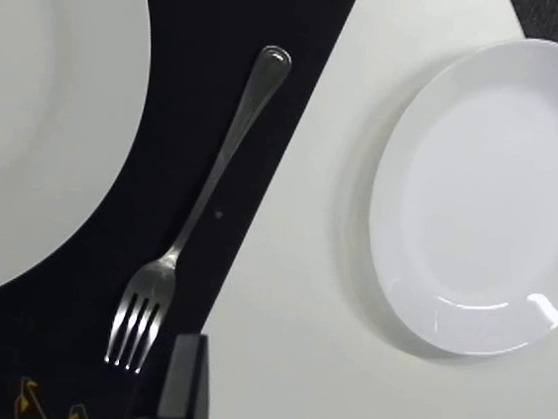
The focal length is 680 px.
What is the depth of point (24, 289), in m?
0.335
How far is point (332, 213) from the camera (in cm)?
38.3
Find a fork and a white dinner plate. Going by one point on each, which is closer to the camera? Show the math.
Fork: pixel (150, 289), depth ≈ 35.4 cm
White dinner plate: pixel (506, 172), depth ≈ 41.4 cm
Compare the depths: 35.4 < 41.4
Closer: fork
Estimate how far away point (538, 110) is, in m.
0.409
